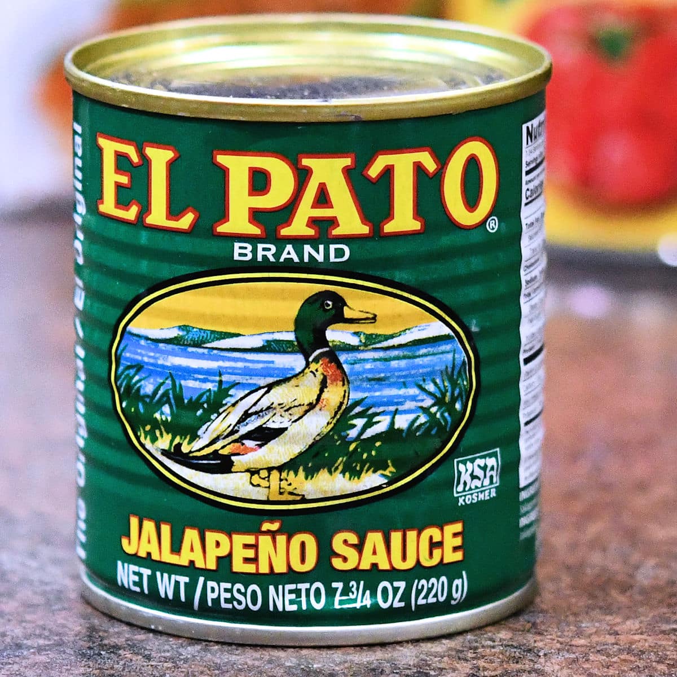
To fit around the can at [307, 327], the fingers should spread 0.064 metres.
The real-world length of the can rim at [308, 108] comes to approximately 0.065 metres.
Judging from the image, the nutrition facts label at [532, 297] is about 0.052 metres long.
